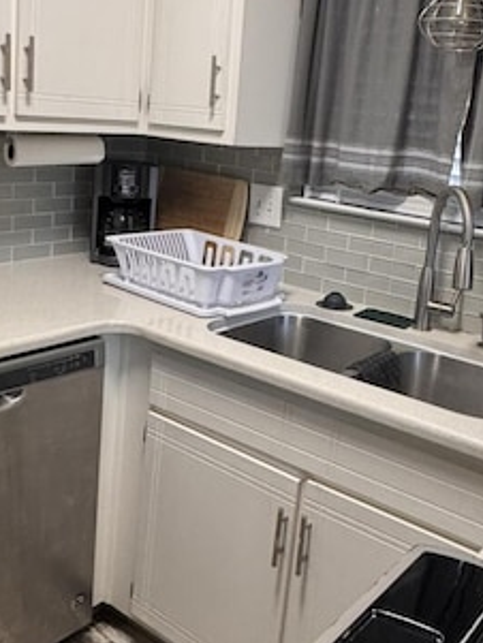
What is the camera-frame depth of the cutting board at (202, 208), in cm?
249.8
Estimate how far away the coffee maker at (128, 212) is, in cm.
245.3
